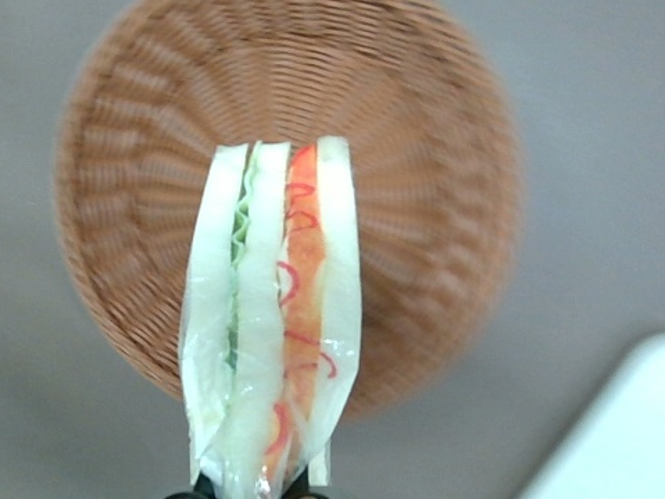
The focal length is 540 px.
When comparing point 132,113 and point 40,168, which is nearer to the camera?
point 132,113

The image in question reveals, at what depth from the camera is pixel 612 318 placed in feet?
1.247

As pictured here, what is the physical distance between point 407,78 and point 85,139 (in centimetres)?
21.2

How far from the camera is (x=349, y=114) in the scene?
1.196 ft

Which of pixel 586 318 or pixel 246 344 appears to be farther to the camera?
pixel 586 318

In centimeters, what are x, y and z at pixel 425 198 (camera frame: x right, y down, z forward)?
(6.2, -3.4, 36.7)

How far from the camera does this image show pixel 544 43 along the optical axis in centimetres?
36.2

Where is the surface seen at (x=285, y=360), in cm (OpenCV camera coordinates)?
(-1.3, 3.0, 14.3)

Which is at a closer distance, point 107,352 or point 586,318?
point 586,318

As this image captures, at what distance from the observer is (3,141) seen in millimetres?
400

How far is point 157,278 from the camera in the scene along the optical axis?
387 mm

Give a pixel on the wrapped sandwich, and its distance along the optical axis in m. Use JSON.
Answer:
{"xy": [272, 324], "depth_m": 0.147}

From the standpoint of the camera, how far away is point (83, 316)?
41.3cm

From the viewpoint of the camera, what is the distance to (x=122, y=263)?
376 mm

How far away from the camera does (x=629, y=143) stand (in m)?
0.365

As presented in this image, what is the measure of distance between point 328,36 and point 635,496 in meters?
0.391

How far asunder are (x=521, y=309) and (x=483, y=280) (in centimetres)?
7.4

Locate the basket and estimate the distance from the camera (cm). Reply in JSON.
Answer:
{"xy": [410, 171], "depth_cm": 36.6}

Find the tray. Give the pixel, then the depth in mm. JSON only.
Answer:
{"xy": [646, 491], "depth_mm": 391}

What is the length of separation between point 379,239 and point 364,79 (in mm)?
105
